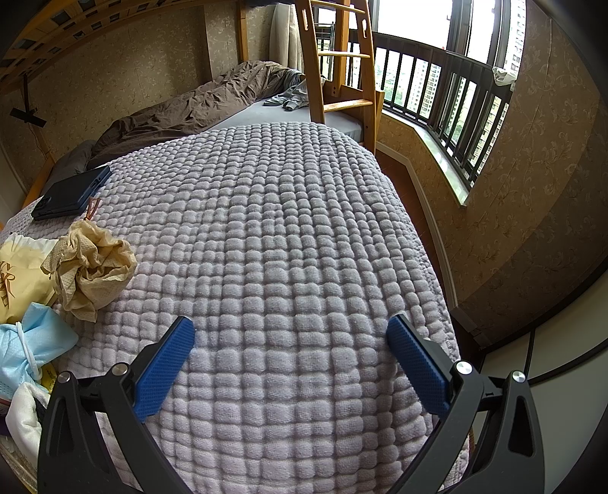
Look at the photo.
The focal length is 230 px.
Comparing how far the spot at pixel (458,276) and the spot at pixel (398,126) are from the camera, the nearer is the spot at pixel (458,276).
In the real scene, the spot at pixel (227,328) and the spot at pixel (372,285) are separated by 8.5 centimetres, point to point.
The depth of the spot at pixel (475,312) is 84.3 centimetres.
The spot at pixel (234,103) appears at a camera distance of 137.3 centimetres.
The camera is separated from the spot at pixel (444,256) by 112.1 centimetres.
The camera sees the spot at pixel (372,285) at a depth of 13.2 centimetres.
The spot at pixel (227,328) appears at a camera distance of 11.7 centimetres.
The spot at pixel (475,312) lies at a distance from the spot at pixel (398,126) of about 148.7 centimetres.
